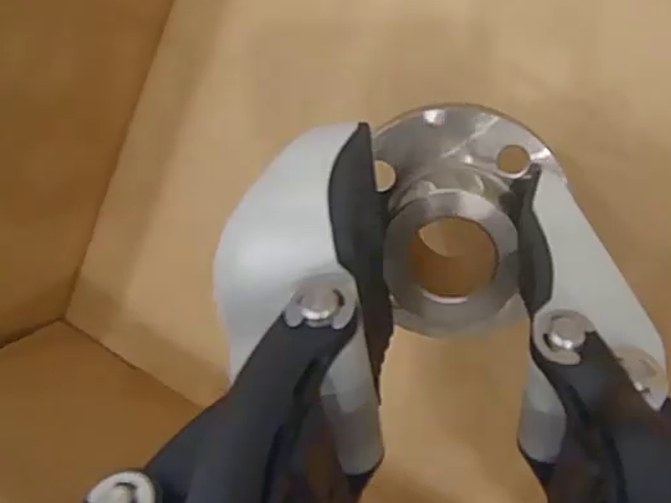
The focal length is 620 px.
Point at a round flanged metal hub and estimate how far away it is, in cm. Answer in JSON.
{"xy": [450, 164], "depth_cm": 13.6}
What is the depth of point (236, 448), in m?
0.074
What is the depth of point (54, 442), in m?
0.152
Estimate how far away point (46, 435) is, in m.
0.154
